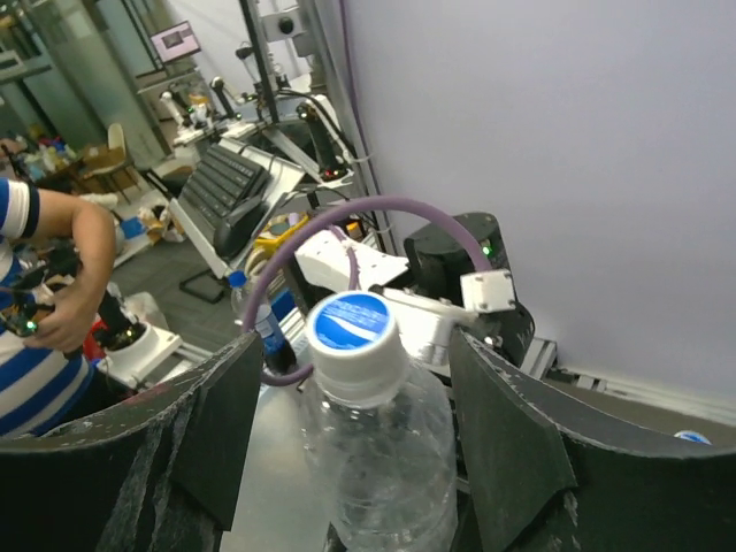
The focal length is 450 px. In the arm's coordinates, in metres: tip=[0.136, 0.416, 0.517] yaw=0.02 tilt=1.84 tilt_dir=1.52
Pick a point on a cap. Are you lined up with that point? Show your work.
Cap: pixel (359, 355)
Going straight down, the gripper lands at: (356, 340)
Error right in the picture: about 0.004 m
Error up in the picture: about -0.014 m
Picture right, in the arm's axes = (cos(yaw), sin(yaw)) = (cos(0.02), sin(0.02)) = (1.000, 0.020)
Picture up, in the arm's axes = (-sin(yaw), cos(yaw)) = (-0.020, 1.000)
Move = error right * picture right + error up * picture up = 0.004 * (1.000, 0.020) + (-0.014) * (-0.020, 1.000) = (0.004, -0.014) m
Target = tip + move = (0.136, 0.416) + (0.004, -0.014) = (0.140, 0.402) m
Distance to move = sqrt(0.004^2 + (-0.014)^2) = 0.015 m
Lined up (within 0.02 m)? 0.015 < 0.02, so yes
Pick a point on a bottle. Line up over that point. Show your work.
Bottle: pixel (376, 414)
Going straight down, the gripper lands at: (356, 340)
Error right in the picture: about 0.002 m
Error up in the picture: about -0.015 m
Picture right, in the arm's axes = (cos(yaw), sin(yaw)) = (cos(0.02), sin(0.02)) = (1.000, 0.020)
Picture up, in the arm's axes = (-sin(yaw), cos(yaw)) = (-0.020, 1.000)
Move = error right * picture right + error up * picture up = 0.002 * (1.000, 0.020) + (-0.015) * (-0.020, 1.000) = (0.002, -0.015) m
Target = tip + move = (0.136, 0.416) + (0.002, -0.015) = (0.138, 0.401) m
Distance to move = sqrt(0.002^2 + (-0.015)^2) = 0.015 m
Lined up to begin with (within 0.02 m)? 0.015 < 0.02, so yes
